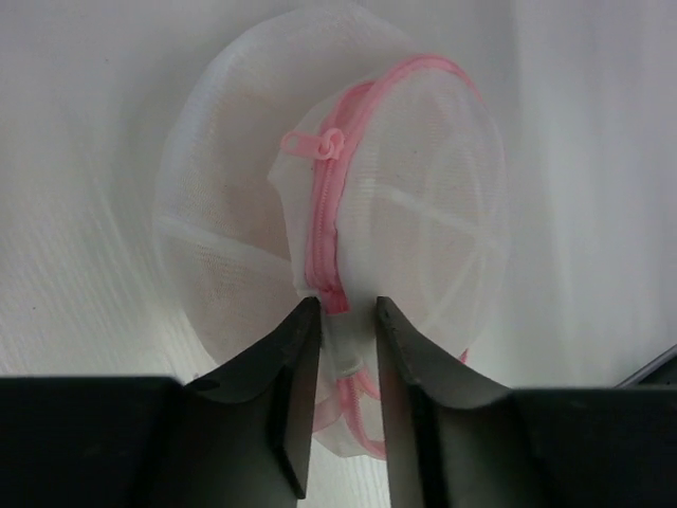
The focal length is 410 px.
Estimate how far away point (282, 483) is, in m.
0.08
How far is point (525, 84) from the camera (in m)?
0.30
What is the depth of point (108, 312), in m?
0.20
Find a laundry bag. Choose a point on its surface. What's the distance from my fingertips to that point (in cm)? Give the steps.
Where the fingertips would meet: at (346, 308), depth ≈ 14.9 cm
Laundry bag: at (332, 171), depth ≈ 13.5 cm
Forward = object depth - fingertip depth = 13.5 - 14.9 = -1.4 cm
Right of the fingertips ≈ -0.5 cm
Down from the fingertips ≈ -4.6 cm
Distance = √(forward² + right² + down²) = √((-1.4)² + (-0.5)² + (-4.6)²) = 4.8 cm
